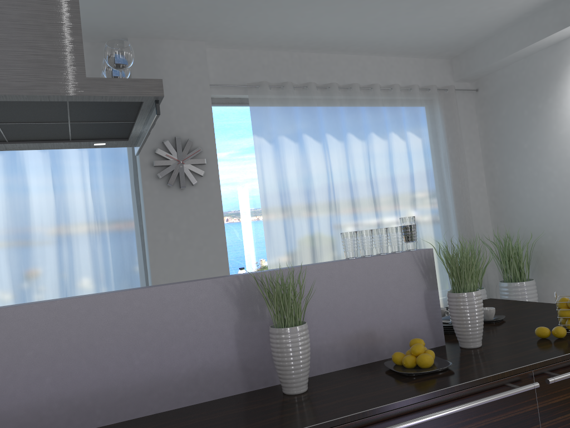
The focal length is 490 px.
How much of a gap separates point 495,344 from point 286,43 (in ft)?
13.2

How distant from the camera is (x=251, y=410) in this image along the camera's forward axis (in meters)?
1.68

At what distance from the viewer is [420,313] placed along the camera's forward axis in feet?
7.33

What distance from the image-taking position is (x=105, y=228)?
15.0ft

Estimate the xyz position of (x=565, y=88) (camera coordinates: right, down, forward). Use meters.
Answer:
(3.02, -1.34, 5.31)

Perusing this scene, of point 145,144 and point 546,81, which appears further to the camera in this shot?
point 546,81

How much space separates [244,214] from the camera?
527cm

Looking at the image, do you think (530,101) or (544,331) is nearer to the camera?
(544,331)

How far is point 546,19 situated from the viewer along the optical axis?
16.8ft

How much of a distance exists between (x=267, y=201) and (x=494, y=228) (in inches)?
123

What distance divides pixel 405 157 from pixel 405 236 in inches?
148

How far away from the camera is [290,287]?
1.81m

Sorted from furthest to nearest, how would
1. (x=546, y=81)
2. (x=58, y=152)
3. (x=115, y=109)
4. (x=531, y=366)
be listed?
(x=546, y=81) → (x=58, y=152) → (x=115, y=109) → (x=531, y=366)

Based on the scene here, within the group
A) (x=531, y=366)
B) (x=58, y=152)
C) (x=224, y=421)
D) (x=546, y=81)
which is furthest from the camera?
(x=546, y=81)

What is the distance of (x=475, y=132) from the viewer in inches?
254

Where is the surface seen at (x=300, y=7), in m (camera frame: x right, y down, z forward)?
(0.14, -1.88, 4.49)

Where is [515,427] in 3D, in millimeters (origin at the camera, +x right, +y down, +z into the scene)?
(831, 769, 1779)

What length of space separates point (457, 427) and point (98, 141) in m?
2.10

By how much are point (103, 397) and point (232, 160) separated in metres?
3.78

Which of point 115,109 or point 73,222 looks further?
point 73,222

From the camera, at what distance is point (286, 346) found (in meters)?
1.78

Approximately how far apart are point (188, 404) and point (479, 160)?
5636 millimetres

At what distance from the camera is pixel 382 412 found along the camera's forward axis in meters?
1.58
